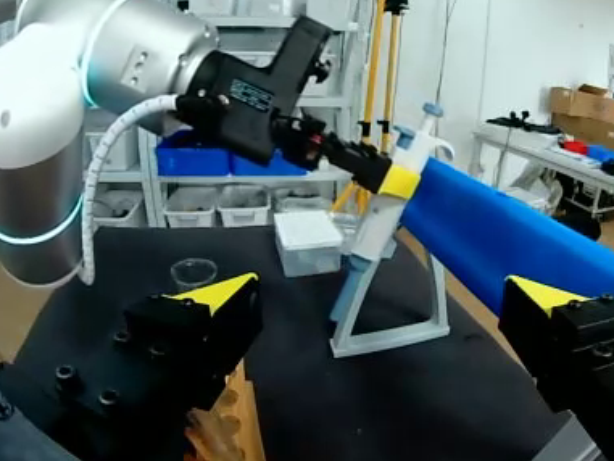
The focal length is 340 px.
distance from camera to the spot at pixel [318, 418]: 33.7 centimeters.
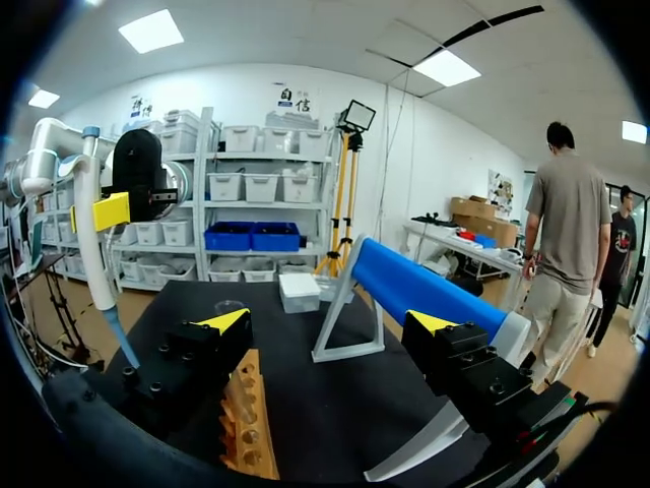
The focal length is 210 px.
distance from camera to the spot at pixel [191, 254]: 187.9 centimeters.
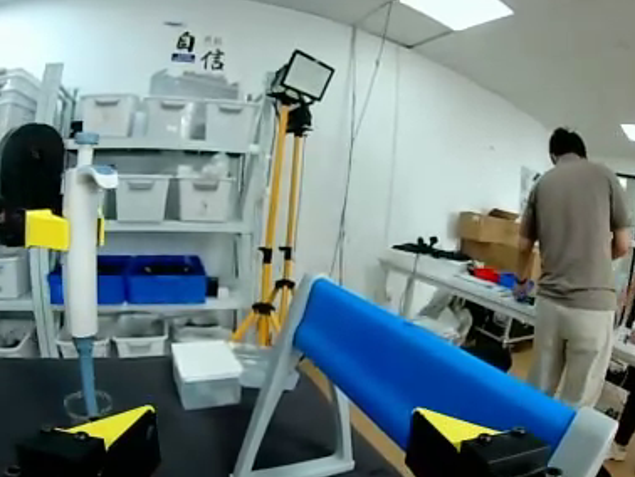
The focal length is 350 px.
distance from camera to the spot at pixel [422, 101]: 297.4 centimeters.
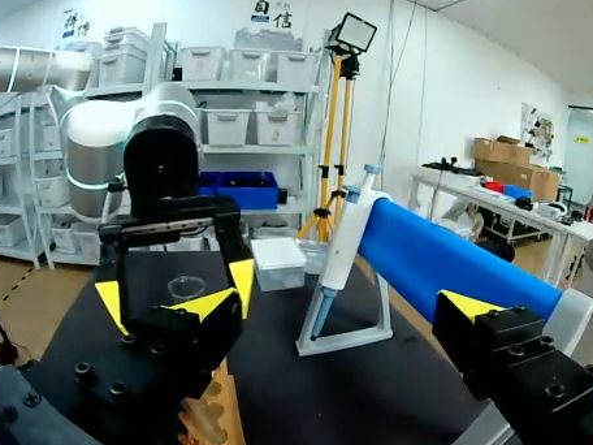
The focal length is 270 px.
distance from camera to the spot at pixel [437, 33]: 219.2 centimeters.
